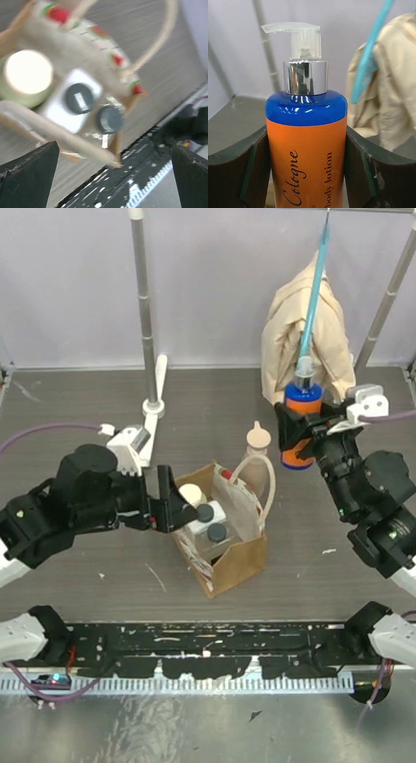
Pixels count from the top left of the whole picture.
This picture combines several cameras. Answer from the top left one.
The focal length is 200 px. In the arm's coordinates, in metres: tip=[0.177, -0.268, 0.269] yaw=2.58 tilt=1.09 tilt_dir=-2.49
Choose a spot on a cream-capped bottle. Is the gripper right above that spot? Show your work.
Cream-capped bottle: pixel (28, 72)
Going straight down, the gripper lands at: (36, 144)
Error right in the picture ≈ -0.046 m
Error up in the picture ≈ 0.079 m
Picture right, in the arm's axes = (cos(yaw), sin(yaw)) = (cos(2.58), sin(2.58)) = (-0.846, 0.533)
Picture up, in the arm's axes = (-sin(yaw), cos(yaw)) = (-0.533, -0.846)
Move = error right × picture right + error up × picture up = -0.046 × (-0.846, 0.533) + 0.079 × (-0.533, -0.846) = (-0.003, -0.091) m
New position = tip + move = (0.177, -0.268) + (-0.003, -0.091) = (0.174, -0.359) m
Distance to move = √((-0.003)² + (-0.091)²) = 0.091 m
Lined up (within 0.02 m)? 0.091 ≥ 0.02, so no
